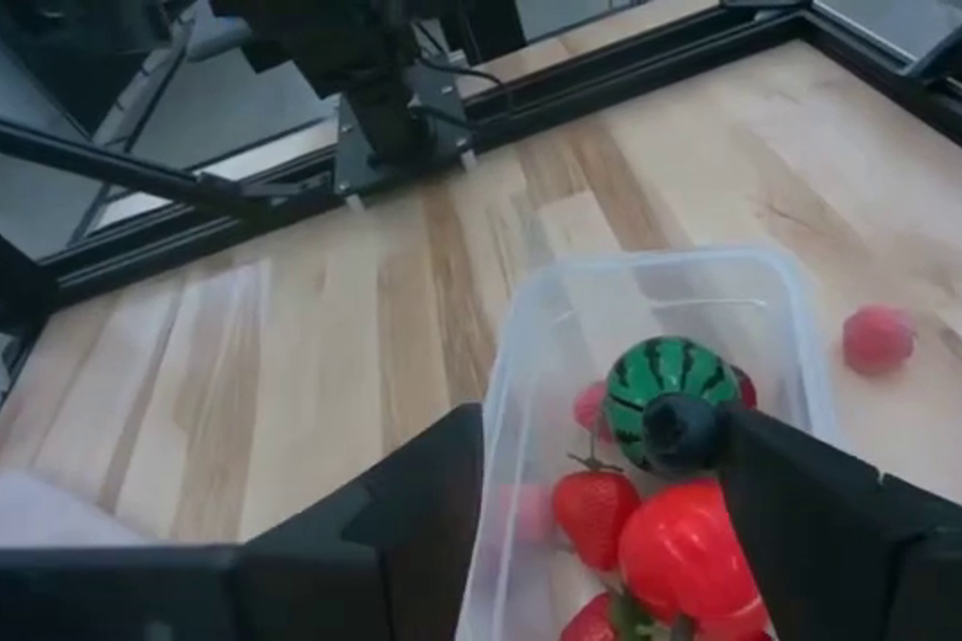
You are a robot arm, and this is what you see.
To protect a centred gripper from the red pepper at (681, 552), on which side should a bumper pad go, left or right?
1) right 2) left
1
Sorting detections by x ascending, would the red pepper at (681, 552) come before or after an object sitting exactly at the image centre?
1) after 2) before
1
